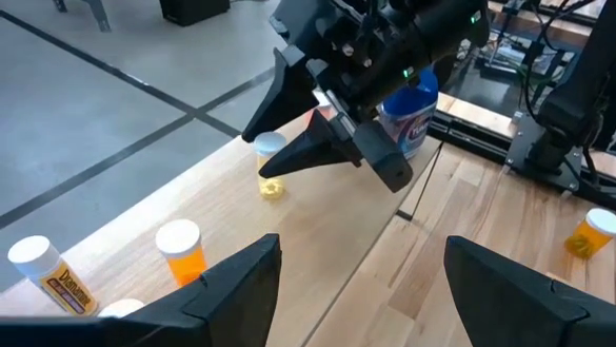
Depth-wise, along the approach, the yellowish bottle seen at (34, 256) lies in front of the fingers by 6.6 cm.
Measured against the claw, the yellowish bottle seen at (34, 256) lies left.
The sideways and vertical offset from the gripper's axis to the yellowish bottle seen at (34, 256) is 17.9 cm left and 4.2 cm down.
